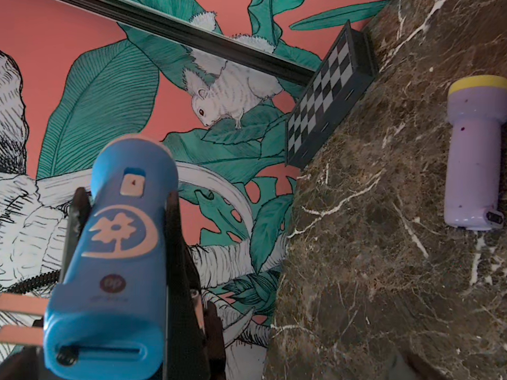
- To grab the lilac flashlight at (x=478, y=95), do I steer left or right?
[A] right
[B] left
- [A] right
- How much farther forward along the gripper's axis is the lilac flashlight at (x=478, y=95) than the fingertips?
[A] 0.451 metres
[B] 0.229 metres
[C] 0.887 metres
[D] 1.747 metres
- [B] 0.229 metres
